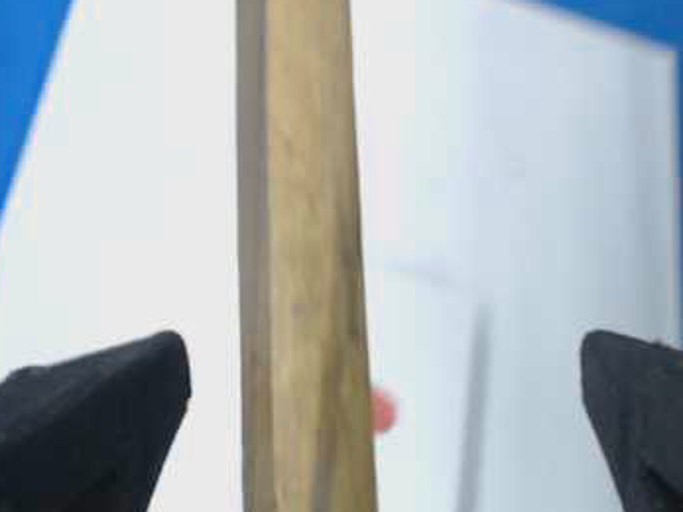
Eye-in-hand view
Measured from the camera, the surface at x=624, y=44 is 522 mm away.
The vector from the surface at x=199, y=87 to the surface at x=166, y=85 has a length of 12 mm.
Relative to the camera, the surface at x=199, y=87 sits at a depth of 446 mm.
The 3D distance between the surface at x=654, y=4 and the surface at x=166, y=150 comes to 237 mm.
